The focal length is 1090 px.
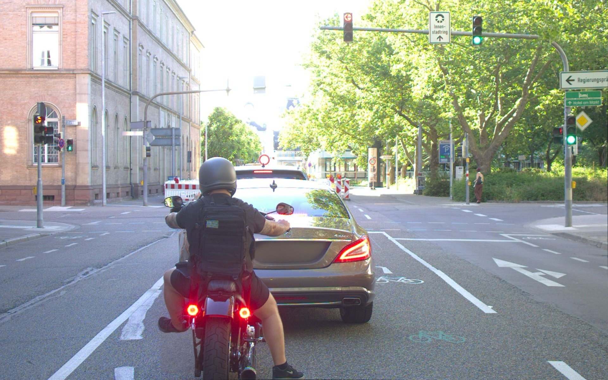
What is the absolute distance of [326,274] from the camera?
381 inches

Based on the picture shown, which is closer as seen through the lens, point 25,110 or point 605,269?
point 605,269

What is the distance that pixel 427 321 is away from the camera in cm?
1104

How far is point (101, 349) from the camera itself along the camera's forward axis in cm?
942

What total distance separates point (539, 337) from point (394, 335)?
1356mm

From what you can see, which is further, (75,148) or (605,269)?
(75,148)

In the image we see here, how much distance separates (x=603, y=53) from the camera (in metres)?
49.4

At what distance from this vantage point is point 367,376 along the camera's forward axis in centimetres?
811

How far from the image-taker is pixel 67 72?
48272 millimetres

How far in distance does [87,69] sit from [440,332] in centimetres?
3982

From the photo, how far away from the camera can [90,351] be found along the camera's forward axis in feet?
30.4

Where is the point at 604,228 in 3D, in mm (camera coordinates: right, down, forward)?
(8184, 1145, 29390)

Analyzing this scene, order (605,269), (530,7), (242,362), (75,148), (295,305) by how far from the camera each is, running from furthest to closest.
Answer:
(530,7) > (75,148) > (605,269) > (295,305) > (242,362)

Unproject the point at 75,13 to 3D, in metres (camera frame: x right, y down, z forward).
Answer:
(-10.08, -7.64, 48.28)

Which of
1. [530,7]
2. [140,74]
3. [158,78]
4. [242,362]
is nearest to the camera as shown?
[242,362]

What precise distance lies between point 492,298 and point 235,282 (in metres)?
6.89

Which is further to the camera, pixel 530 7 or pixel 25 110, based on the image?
pixel 530 7

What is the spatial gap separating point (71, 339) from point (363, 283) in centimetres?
278

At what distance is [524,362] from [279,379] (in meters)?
2.21

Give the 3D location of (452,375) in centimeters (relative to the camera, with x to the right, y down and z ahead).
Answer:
(114, 142, 820)

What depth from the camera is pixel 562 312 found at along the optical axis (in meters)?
12.0

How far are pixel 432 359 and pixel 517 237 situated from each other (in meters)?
18.1

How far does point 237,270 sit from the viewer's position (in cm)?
707
